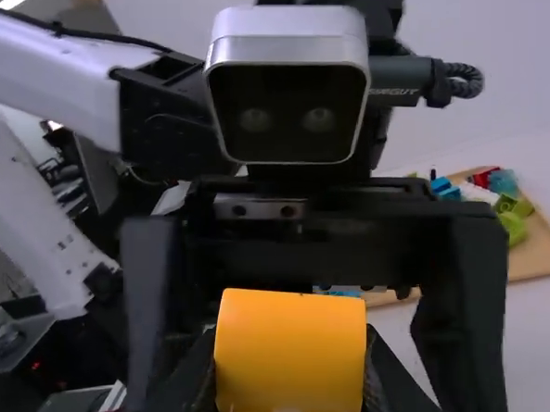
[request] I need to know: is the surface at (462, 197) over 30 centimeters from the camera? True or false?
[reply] true
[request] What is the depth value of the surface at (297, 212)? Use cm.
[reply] 14.2
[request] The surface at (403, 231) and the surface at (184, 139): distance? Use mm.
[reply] 132
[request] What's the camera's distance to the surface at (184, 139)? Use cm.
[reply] 20.8
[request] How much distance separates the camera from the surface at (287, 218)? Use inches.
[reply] 5.7
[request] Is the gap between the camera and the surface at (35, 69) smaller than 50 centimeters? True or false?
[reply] true
